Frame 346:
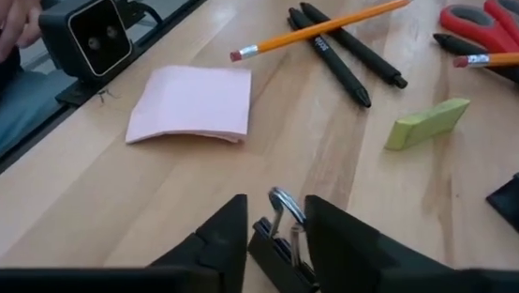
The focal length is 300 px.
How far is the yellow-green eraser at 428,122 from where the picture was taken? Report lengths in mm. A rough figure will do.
167 mm.
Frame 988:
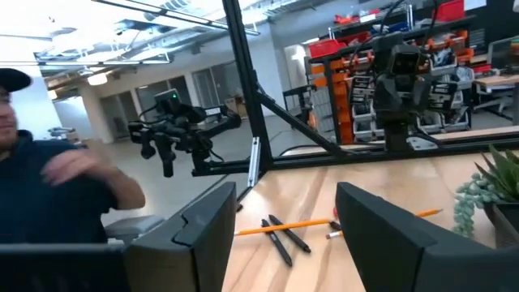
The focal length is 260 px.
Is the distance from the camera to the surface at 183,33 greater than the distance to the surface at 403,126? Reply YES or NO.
YES.
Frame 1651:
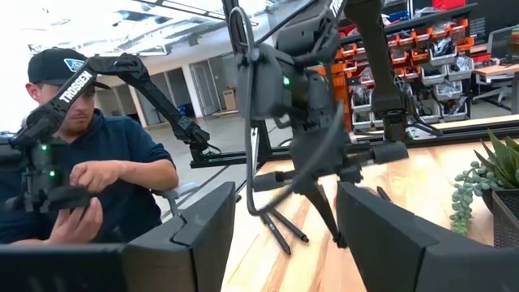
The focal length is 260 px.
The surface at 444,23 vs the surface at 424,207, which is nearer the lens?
The surface at 424,207.
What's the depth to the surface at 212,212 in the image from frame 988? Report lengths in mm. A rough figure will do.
76 mm.
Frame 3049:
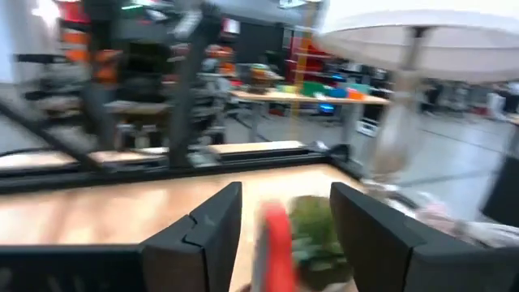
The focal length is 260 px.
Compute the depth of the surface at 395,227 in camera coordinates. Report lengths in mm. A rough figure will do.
65 mm.
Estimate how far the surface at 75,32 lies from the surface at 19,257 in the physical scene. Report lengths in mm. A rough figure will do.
2504 mm.
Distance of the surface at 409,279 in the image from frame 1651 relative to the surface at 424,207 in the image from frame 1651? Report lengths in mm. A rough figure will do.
409 mm.
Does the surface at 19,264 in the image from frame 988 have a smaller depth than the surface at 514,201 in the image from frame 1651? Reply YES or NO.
YES.
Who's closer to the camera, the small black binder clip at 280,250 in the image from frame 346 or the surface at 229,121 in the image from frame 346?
The small black binder clip at 280,250 in the image from frame 346.
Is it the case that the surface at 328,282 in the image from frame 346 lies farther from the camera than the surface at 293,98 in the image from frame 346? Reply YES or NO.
NO.
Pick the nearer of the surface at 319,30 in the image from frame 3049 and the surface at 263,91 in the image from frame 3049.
The surface at 319,30 in the image from frame 3049.
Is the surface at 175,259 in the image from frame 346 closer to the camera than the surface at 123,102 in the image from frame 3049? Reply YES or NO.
YES.
